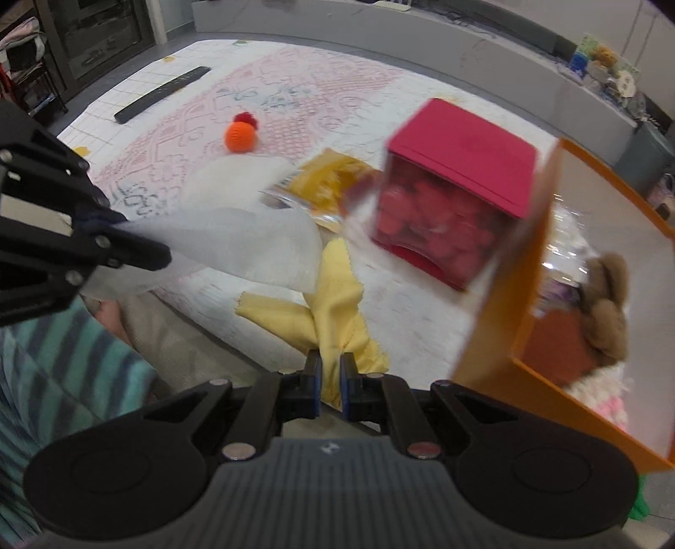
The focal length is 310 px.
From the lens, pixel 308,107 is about 0.43 meters away.
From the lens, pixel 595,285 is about 0.23 meters away.
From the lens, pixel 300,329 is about 0.14 meters away.
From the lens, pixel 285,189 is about 0.29 meters away.
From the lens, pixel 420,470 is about 0.05 meters away.
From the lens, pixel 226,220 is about 0.14 meters away.
